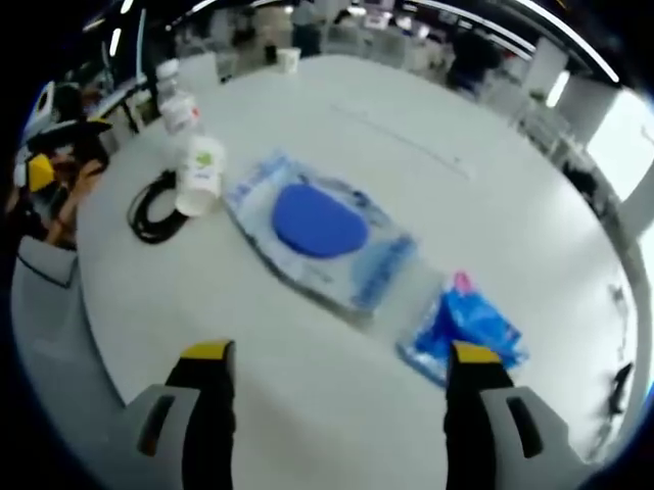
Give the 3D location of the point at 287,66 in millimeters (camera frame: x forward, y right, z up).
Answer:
(489, -155, 573)

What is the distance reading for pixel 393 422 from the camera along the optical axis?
143mm

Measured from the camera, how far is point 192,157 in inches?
7.54

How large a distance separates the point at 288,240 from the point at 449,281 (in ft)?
0.577

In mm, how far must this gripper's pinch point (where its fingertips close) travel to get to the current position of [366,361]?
63

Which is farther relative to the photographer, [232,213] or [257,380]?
[232,213]

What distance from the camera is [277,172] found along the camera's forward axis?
0.252 metres

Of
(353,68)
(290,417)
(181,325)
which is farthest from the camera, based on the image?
(353,68)

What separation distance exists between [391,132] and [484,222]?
22.6 centimetres

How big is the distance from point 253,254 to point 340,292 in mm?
98

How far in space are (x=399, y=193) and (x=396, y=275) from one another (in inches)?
5.23

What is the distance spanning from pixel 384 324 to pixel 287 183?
0.192 m

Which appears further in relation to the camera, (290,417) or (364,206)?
(364,206)

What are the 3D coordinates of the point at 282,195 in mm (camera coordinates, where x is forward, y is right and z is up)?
(235, -62, 61)

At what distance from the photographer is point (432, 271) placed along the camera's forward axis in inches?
8.65

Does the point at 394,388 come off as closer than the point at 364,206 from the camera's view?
Yes

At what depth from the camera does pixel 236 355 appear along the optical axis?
162mm

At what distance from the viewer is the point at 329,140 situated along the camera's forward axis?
0.316 m

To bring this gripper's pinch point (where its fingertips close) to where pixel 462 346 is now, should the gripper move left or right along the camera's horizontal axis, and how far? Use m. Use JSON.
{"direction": "right", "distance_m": 0.053}

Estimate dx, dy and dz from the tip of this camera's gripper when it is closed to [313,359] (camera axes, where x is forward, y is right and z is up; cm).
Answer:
(4.1, -3.2, -4.0)

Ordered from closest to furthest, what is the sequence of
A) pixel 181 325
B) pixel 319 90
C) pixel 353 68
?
1. pixel 181 325
2. pixel 319 90
3. pixel 353 68

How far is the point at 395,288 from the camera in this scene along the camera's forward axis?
0.679 feet

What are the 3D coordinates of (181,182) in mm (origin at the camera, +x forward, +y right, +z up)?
(183, -169, 73)

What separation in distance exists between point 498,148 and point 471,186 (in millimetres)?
273

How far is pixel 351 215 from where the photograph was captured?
0.228 metres

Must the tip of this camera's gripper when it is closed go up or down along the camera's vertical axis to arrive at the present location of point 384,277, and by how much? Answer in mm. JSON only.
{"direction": "up", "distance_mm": 31}

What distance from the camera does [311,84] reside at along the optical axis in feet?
1.495
